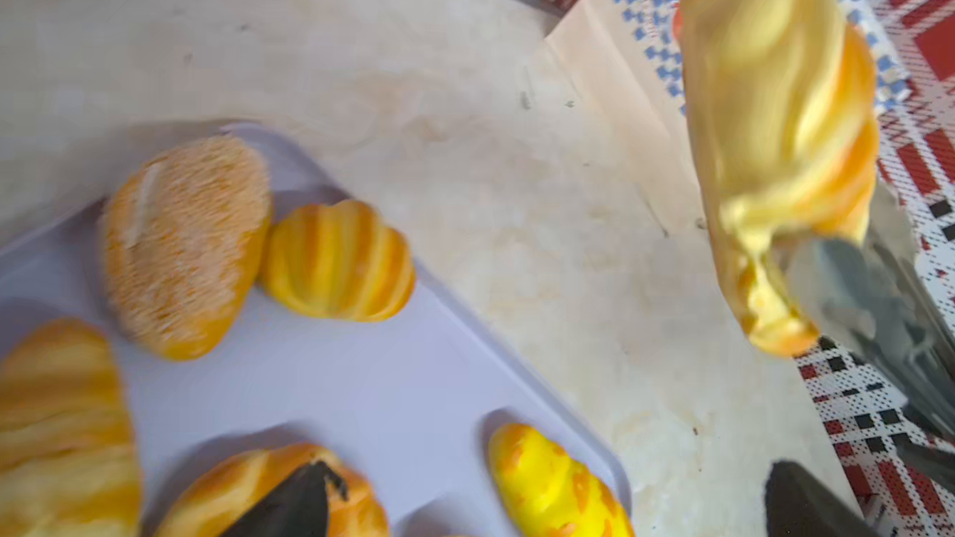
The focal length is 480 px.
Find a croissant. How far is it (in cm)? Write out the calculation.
Position in the image: (563, 508)
Opposite edges: (520, 528), (593, 475)
Span in the image = sqrt((593 - 520)^2 + (528 - 475)^2) = 90 px
Actual span ≈ 5.6 cm
Depth = focal length * actual span / span in the image = 480 * 5.6 / 90 = 29.9 cm
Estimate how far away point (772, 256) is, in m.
0.168
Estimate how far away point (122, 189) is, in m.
0.228
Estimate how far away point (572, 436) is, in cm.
37.6
